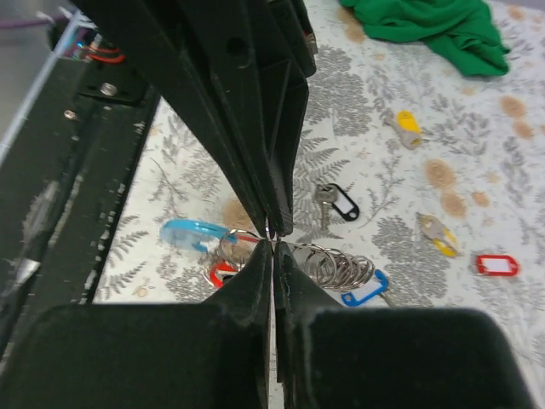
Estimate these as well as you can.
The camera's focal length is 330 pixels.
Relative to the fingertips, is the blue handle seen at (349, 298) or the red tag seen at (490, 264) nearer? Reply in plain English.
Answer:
The nearer one: the blue handle.
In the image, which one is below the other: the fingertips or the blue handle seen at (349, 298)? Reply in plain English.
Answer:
The blue handle seen at (349, 298) appears below the fingertips in the image.
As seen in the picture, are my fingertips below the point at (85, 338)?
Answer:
No.
